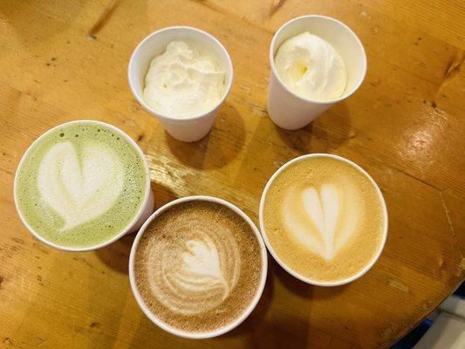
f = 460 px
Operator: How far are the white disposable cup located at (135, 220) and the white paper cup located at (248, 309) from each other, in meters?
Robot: 0.09 m.
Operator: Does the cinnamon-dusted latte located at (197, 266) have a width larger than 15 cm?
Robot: No.
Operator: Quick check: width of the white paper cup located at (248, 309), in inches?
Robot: 3 in.
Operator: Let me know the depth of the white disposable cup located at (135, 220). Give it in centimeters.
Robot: 29 cm.
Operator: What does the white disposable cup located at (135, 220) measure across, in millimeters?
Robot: 93 mm.
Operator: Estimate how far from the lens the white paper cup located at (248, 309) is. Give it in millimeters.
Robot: 291 mm.
